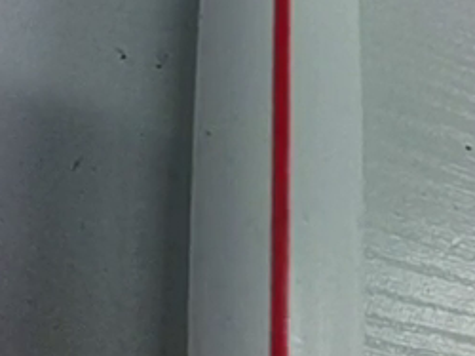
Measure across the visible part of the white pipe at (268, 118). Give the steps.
Actual size ≈ 2.5 cm
Opposite edges: (196, 118), (360, 118)
Size in pixels = 360 − 196 = 164 px
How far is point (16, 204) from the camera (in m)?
0.11
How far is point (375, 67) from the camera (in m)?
0.12
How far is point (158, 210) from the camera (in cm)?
10.8
